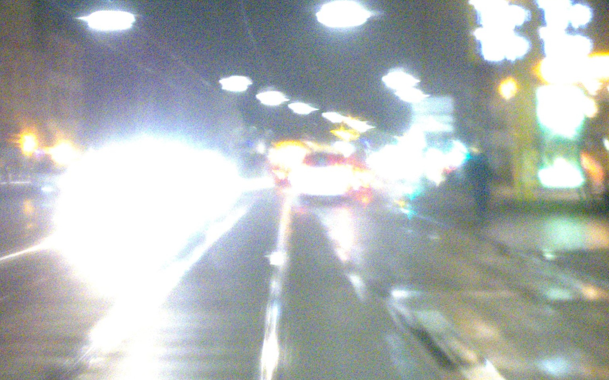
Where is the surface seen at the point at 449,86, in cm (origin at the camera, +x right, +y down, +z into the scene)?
(646, -458, 6075)

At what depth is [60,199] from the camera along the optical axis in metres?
67.9

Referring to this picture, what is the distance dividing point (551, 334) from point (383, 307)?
2.55 meters

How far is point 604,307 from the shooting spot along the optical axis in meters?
15.0

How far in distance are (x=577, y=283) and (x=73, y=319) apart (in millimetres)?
7435

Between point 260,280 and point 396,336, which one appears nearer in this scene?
point 396,336

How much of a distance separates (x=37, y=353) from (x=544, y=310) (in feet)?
19.0

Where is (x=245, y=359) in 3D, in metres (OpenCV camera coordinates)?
(-0.46, 1.31, 10.59)

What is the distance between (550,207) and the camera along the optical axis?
39.0 m

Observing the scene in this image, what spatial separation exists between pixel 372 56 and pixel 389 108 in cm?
245

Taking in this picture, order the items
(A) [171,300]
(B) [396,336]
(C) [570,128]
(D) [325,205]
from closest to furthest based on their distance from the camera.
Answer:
(B) [396,336], (A) [171,300], (C) [570,128], (D) [325,205]

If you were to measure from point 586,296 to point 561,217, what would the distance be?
63.8 ft

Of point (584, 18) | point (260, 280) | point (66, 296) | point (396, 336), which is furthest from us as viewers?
point (584, 18)

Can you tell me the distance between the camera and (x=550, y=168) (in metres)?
41.6

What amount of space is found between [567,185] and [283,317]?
992 inches

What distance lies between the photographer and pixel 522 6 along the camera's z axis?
43.9m

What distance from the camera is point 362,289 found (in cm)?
1699

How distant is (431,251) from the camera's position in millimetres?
61228

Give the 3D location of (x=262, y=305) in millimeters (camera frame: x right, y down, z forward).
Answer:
(-450, 1244, 14748)

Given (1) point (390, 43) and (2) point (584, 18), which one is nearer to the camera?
(2) point (584, 18)

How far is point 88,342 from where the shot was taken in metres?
11.7

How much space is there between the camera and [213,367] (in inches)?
402

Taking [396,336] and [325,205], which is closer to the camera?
[396,336]
